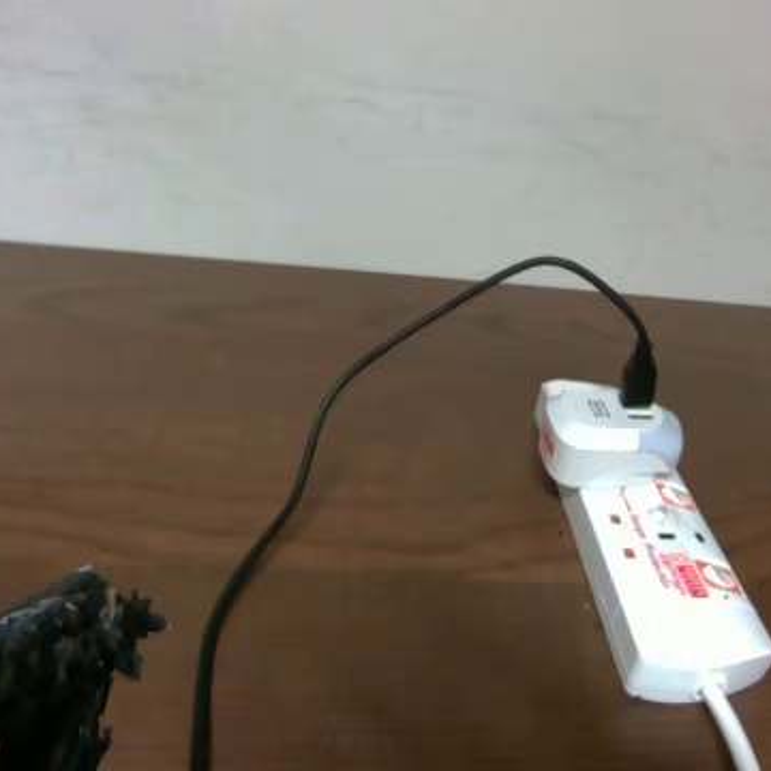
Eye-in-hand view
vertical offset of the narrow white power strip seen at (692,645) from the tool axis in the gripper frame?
down by 5.5 in
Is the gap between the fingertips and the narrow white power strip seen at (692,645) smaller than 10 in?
yes
